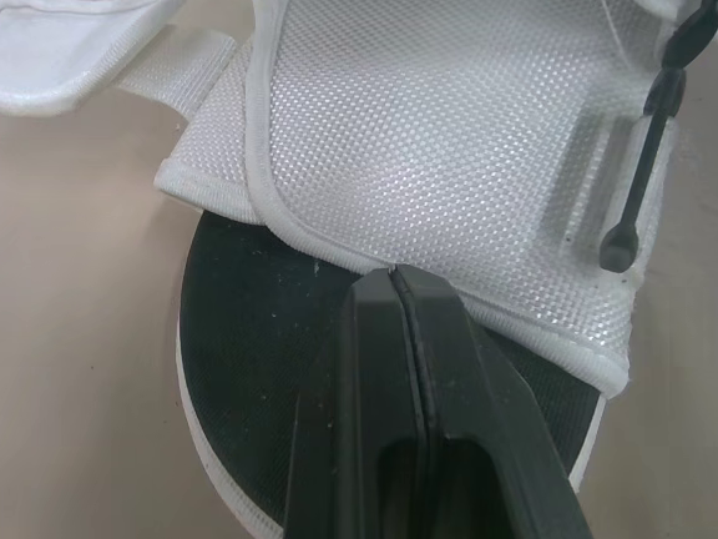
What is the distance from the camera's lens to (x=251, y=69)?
11.5 centimetres

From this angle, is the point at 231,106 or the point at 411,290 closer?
the point at 411,290

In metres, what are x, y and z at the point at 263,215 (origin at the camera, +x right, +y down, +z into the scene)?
(-0.020, -0.012, 0.105)

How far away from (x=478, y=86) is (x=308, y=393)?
74 millimetres

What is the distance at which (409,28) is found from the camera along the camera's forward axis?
0.111 metres

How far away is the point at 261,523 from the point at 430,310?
50mm

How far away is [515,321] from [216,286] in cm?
6.2

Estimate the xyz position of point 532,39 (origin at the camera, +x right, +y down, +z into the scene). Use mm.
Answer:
(38, -50, 105)

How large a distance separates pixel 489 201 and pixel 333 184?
32 millimetres

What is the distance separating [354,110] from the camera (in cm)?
10.7

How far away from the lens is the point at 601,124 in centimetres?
9.7

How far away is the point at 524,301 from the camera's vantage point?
0.088 metres

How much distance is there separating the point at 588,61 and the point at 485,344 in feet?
0.230

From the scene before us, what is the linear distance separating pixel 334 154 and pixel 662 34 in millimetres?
72

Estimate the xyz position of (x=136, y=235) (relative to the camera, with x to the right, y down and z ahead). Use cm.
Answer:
(-6.8, -1.1, 14.9)

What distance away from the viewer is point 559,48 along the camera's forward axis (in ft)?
0.339

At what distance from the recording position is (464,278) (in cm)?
9.1

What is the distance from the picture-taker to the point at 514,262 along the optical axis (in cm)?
9.0

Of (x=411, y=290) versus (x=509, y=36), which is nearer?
(x=411, y=290)

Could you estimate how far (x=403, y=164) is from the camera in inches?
4.00

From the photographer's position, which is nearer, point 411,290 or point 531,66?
point 411,290
